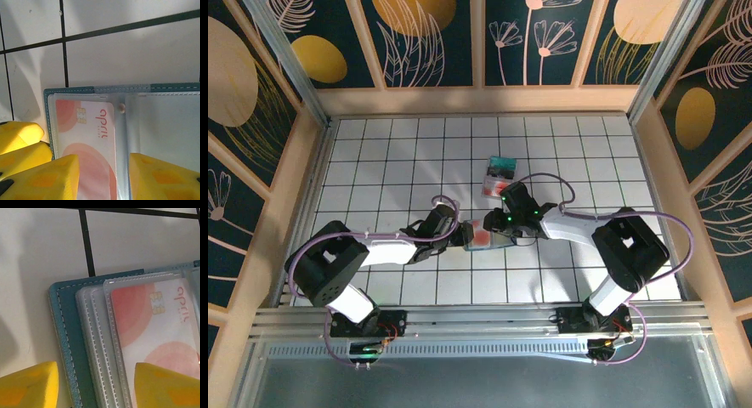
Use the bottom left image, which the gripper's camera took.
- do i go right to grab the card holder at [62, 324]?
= No.
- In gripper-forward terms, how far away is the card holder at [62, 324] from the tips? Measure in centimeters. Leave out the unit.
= 1.5
